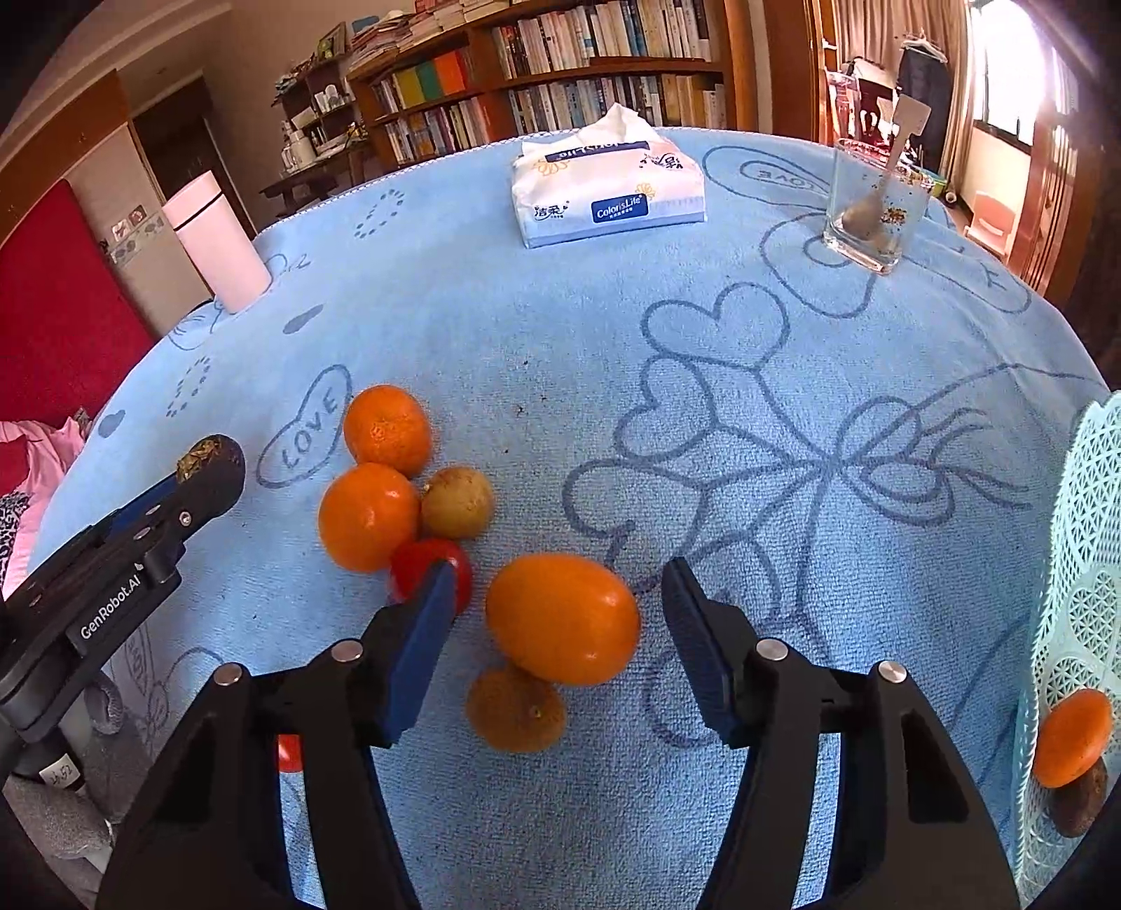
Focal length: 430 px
(1) Would the red tomato @ column 428, row 571 have to move leftward in the image to sit directly above or below the tissue pack?
Solution: no
(2) When sorting by increasing size, is it an error if the tissue pack comes later than the small tan fruit @ column 457, row 502?
Solution: no
